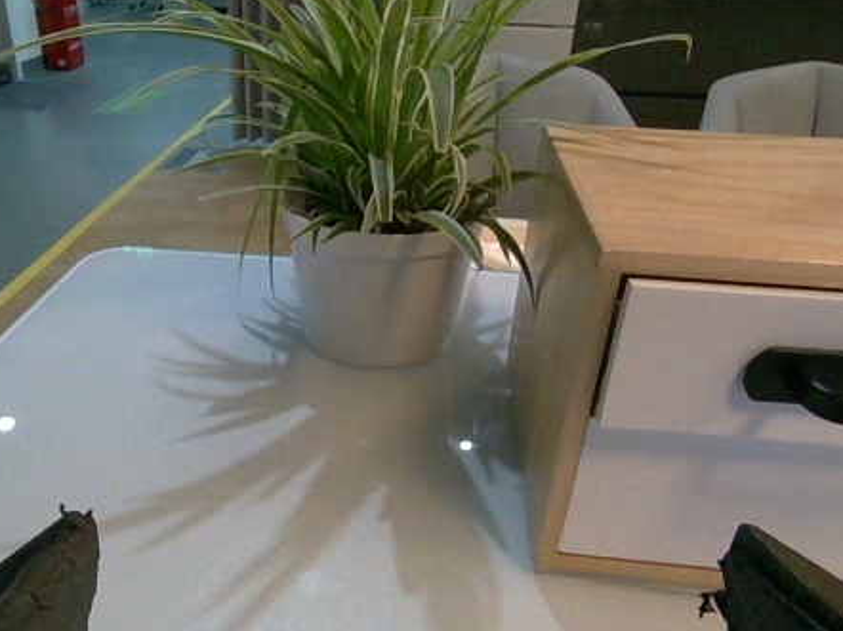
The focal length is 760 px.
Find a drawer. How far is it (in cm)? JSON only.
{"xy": [679, 366], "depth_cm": 36.0}
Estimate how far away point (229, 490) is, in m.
0.533
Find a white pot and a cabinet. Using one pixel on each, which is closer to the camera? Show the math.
White pot: pixel (378, 298), depth: about 62.5 cm
Cabinet: pixel (737, 203), depth: about 41.7 cm
Depths: 41.7 < 62.5
Closer: cabinet
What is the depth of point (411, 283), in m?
0.617
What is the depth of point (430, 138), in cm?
56.4
